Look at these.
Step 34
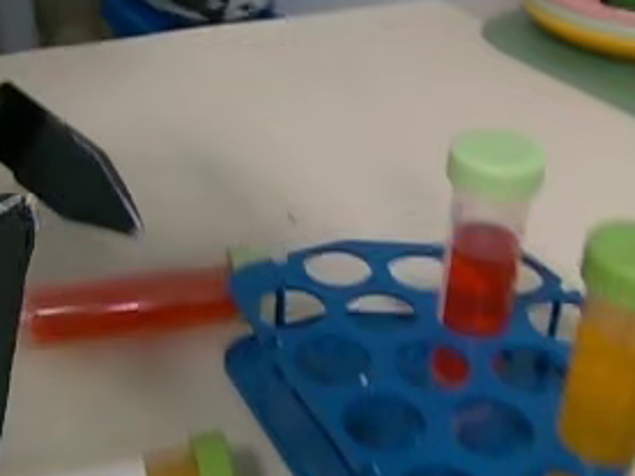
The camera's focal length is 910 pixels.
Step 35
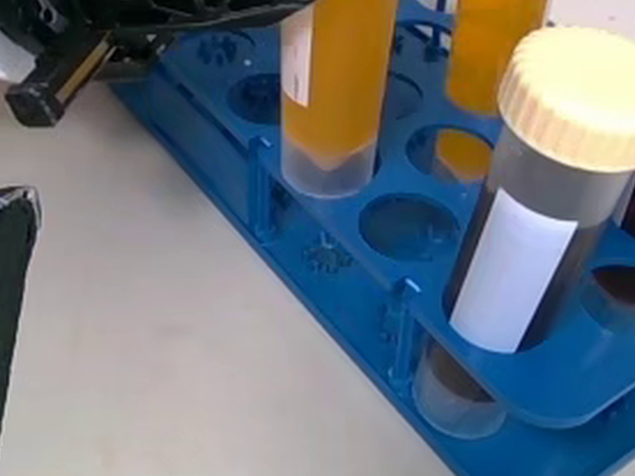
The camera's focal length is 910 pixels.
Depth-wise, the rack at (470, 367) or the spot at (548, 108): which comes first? the spot at (548, 108)
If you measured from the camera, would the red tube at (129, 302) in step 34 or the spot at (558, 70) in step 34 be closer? the red tube at (129, 302) in step 34
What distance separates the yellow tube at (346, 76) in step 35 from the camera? 238 mm
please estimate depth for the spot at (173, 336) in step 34 410 mm
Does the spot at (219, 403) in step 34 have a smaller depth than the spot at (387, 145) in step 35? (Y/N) N
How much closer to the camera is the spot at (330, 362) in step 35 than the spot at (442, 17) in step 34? 544 mm
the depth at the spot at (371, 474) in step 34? 294 mm
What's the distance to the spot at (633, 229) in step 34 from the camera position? 285 mm
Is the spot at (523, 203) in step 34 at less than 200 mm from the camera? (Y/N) N
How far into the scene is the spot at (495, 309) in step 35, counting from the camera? 218 mm
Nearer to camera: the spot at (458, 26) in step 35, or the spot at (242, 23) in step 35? the spot at (242, 23) in step 35
